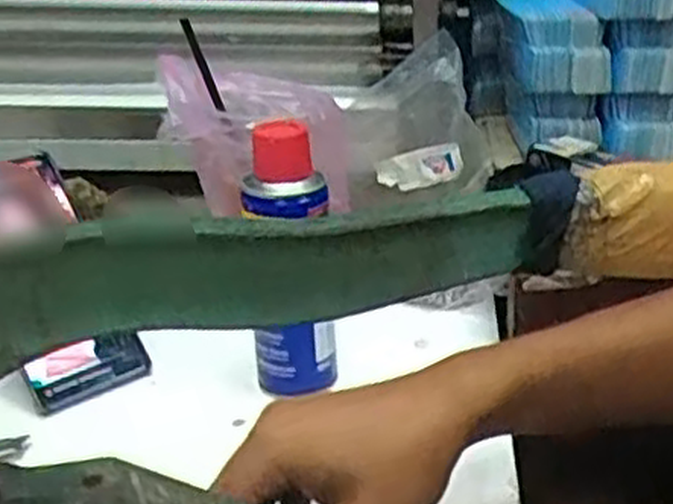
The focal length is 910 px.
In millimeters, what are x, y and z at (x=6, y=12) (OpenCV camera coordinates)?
(-297, -217, 889)

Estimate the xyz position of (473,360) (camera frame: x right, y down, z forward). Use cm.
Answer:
(6.1, 4.9, 40.2)

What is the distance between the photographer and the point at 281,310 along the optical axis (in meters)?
0.24

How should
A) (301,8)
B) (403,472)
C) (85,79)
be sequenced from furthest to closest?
(85,79) > (301,8) > (403,472)

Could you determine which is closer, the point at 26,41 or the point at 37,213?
the point at 37,213

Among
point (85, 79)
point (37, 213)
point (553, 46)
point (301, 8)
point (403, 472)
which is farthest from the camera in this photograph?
point (85, 79)

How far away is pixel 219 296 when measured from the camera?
0.23 metres

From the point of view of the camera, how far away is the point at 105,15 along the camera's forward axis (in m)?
0.86

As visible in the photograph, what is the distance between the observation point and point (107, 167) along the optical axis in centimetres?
80.7

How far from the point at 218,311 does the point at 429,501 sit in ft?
0.63

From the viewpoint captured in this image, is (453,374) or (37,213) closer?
(453,374)

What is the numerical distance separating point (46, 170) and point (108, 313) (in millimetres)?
466

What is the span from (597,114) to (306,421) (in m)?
0.44

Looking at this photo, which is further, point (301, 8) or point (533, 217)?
point (301, 8)

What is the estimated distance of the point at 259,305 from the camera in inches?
9.30

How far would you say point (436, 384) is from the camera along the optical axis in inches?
15.79

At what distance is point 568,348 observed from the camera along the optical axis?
39.9 cm

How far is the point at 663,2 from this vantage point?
68.2cm

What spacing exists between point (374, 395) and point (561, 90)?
0.40 m

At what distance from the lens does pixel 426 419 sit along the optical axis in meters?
0.39

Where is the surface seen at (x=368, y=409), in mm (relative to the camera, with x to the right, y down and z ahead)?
(14, 69, 398)

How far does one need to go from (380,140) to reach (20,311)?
505mm

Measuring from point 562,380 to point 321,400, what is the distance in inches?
4.34
